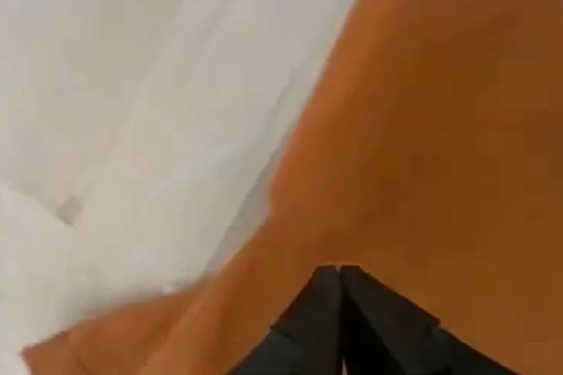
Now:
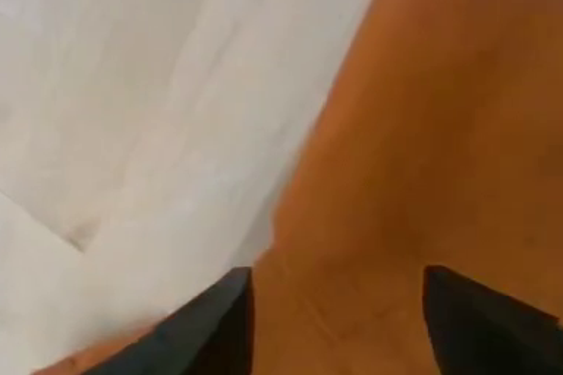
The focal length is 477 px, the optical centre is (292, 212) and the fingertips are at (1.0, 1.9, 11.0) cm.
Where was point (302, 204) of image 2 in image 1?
[295, 180]
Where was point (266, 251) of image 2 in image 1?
[262, 225]
